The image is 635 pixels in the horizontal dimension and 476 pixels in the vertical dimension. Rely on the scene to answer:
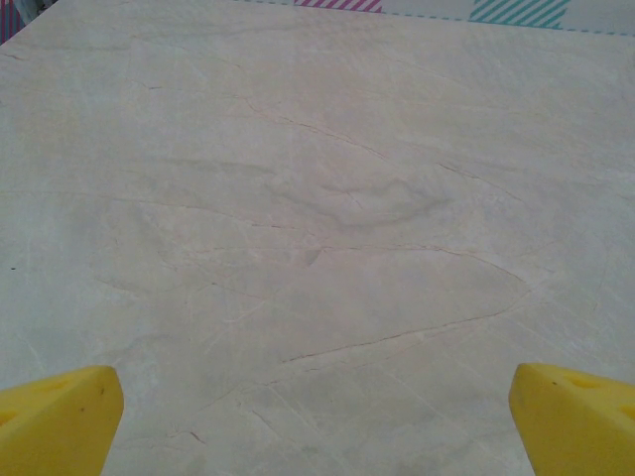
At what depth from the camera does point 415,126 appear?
0.255 meters

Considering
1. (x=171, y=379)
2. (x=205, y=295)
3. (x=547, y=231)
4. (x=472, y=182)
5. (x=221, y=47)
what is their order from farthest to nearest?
(x=221, y=47) > (x=472, y=182) > (x=547, y=231) > (x=205, y=295) > (x=171, y=379)

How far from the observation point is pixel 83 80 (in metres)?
0.272

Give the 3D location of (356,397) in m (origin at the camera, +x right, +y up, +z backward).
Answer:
(0.017, -0.060, -0.147)

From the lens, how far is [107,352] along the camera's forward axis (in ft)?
0.500

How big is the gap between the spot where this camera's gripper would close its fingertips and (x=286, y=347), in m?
0.066

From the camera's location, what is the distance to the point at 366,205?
0.208 m

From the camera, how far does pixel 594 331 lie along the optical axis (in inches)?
6.59

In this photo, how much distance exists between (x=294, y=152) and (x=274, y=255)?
7.6 centimetres

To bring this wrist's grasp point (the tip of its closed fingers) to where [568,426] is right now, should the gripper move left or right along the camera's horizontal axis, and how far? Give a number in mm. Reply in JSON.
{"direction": "right", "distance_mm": 48}

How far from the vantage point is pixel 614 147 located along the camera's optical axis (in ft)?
0.820

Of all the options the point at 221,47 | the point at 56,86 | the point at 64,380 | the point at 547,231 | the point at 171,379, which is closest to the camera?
the point at 64,380

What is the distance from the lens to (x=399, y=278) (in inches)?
7.10

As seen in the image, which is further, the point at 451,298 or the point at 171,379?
the point at 451,298

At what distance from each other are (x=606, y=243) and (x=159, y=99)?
280 mm

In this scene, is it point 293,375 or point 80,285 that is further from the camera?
point 80,285

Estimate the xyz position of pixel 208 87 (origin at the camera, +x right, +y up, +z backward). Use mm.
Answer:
(-72, 107, -273)

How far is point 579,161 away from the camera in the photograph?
24.0 centimetres

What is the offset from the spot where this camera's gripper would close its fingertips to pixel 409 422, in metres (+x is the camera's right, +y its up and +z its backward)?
(0.035, -0.032, -0.049)

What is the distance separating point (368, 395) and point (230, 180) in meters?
0.132

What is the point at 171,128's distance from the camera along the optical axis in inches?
9.54

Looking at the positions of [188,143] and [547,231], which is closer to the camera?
[547,231]

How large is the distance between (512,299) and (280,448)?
0.390 ft

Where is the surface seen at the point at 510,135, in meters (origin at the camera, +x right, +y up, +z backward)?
(0.130, 0.068, -0.253)

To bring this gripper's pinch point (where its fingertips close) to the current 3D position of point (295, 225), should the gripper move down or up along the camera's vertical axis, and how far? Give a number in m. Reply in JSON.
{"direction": "up", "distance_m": 0.042}

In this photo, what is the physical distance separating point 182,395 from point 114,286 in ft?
0.198

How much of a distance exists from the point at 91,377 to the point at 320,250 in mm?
120
